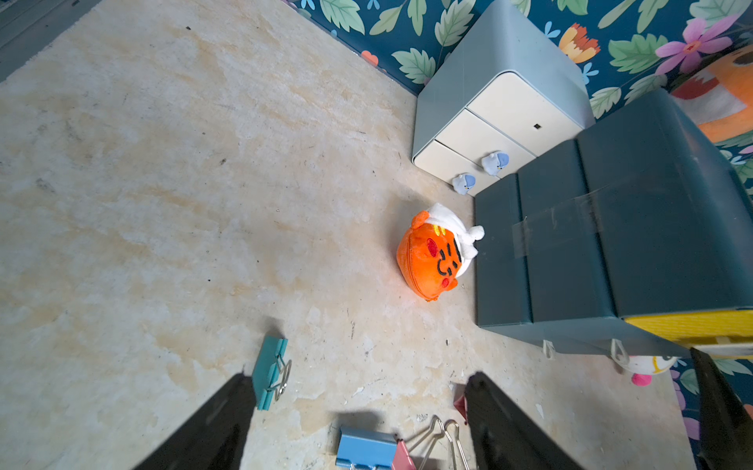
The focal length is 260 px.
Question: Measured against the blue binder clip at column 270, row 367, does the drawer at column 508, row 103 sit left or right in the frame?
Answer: right

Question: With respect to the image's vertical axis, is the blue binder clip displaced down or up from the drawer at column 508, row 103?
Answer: down

